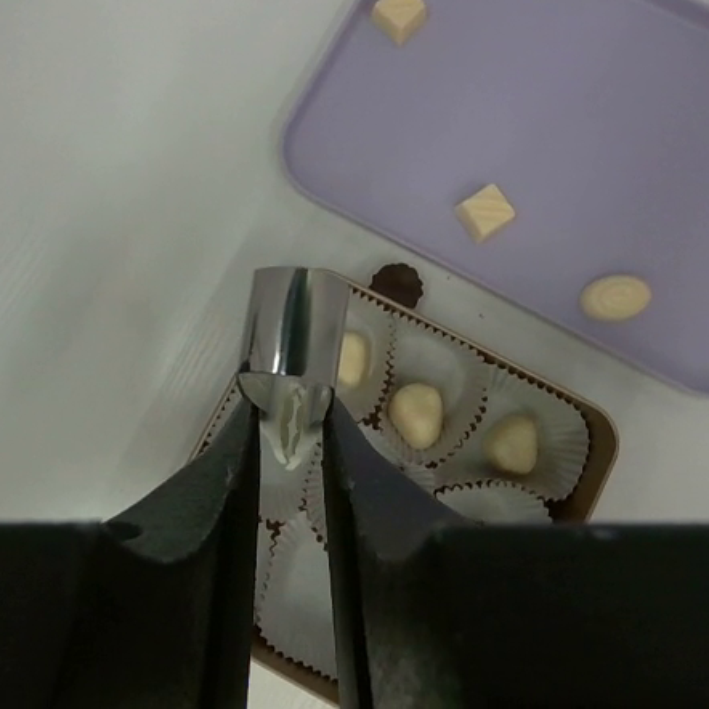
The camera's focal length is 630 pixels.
The off-center distance of the flat purple tray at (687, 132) from the gripper centerline is 9.4 inches to the right.
Along where the gripper points, the separation between its tips and the flat purple tray is 9.9 inches.
